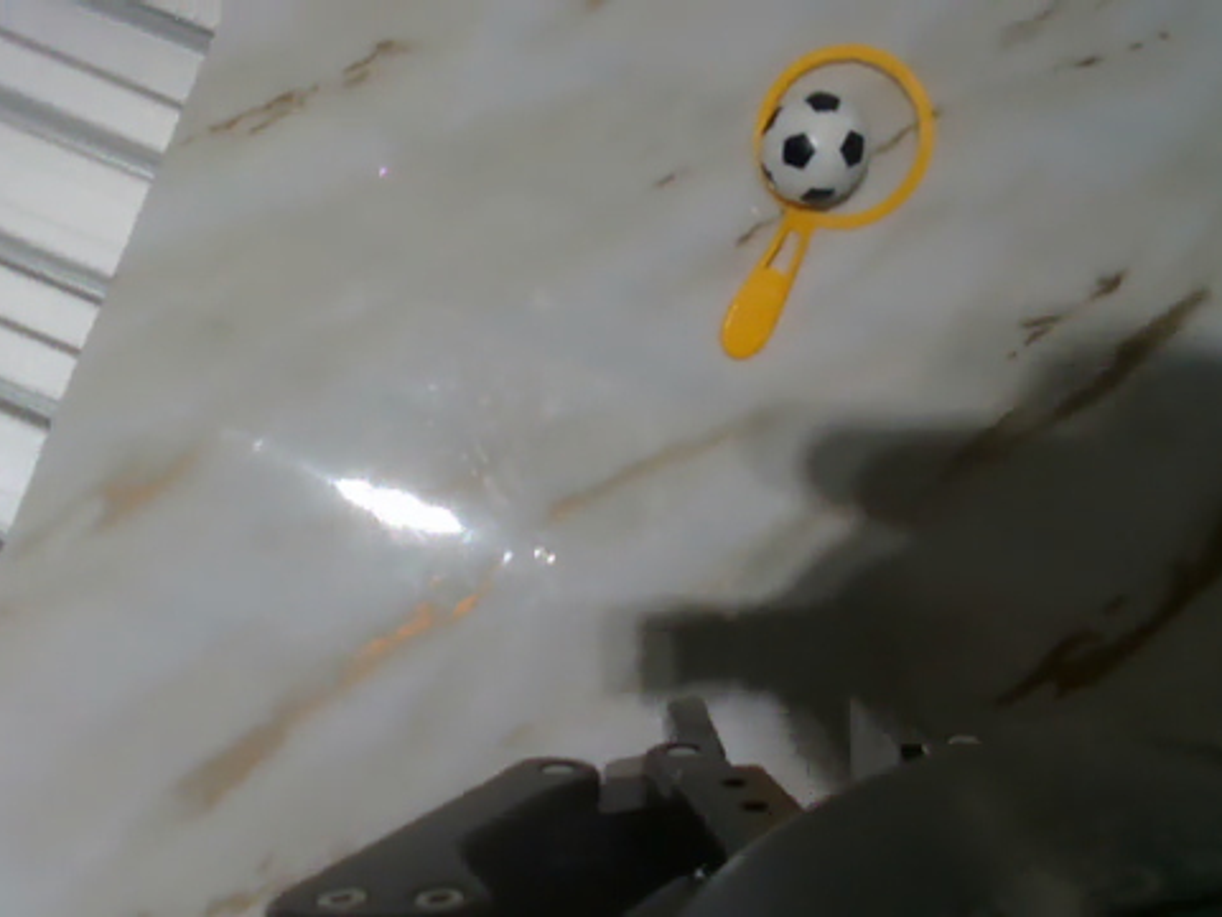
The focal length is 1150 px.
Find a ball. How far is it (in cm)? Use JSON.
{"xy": [810, 143], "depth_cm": 36.3}
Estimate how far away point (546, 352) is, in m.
0.394
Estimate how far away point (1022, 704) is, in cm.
39.1
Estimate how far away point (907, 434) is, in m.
0.393
